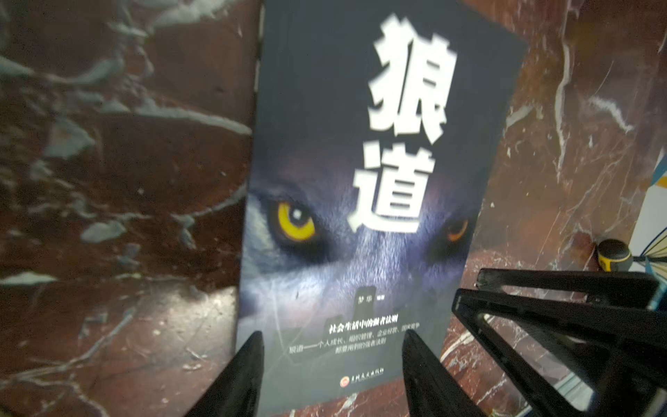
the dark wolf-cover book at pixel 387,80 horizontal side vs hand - right
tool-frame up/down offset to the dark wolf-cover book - up: 0.09 meters
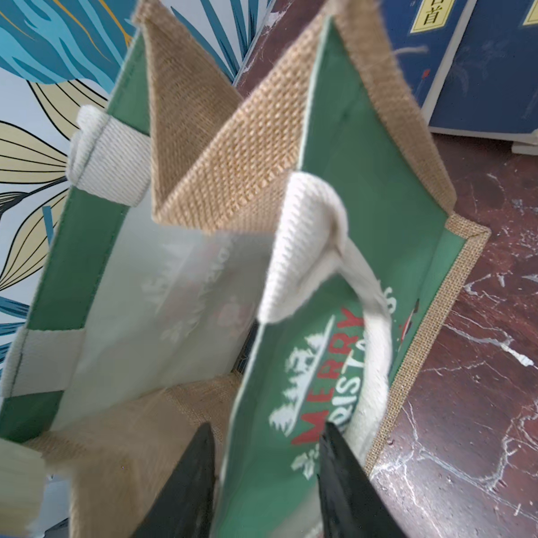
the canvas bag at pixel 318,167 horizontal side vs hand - right
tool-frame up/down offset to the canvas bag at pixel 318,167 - up: 0.07 meters
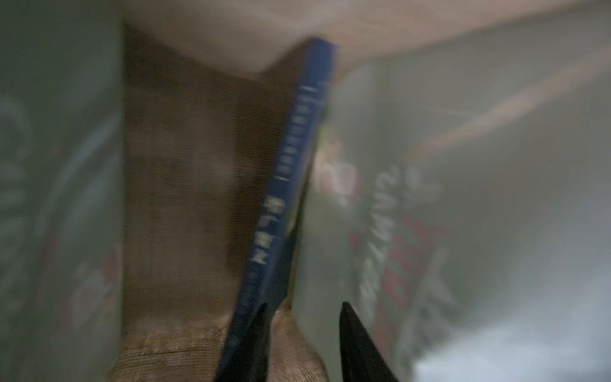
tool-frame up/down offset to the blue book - up: 0.05 meters
